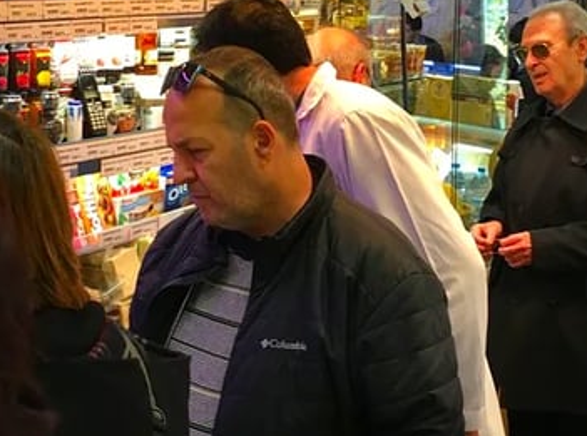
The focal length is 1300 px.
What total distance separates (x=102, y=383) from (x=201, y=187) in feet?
2.24

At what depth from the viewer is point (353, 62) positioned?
3.76 metres

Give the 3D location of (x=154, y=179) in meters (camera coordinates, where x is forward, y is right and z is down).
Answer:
(4.27, -0.46, -0.13)

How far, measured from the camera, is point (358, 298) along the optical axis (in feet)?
7.08

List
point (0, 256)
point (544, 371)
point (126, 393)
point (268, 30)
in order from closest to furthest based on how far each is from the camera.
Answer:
1. point (0, 256)
2. point (126, 393)
3. point (268, 30)
4. point (544, 371)

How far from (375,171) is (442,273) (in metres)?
0.30

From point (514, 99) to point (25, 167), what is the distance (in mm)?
5268

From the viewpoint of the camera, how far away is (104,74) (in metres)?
4.07

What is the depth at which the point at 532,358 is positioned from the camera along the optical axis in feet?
13.1

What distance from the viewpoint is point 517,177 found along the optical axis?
4.08m

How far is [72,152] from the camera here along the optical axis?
3803 millimetres

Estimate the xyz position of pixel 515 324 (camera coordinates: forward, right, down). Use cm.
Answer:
(407, 69, 33)

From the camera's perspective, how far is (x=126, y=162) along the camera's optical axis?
405 centimetres

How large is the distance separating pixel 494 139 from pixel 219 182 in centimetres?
457

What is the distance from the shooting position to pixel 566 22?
157 inches

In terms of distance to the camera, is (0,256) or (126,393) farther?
(126,393)

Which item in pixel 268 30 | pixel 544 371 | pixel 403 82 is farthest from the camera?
pixel 403 82

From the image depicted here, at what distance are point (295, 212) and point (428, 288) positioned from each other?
0.26 metres

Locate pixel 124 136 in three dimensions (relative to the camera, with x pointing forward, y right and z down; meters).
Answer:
(4.04, -0.53, -0.26)

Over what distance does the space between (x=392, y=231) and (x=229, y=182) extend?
0.30 metres

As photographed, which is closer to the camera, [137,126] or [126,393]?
[126,393]

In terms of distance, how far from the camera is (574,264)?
385 cm

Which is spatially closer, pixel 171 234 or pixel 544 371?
pixel 171 234
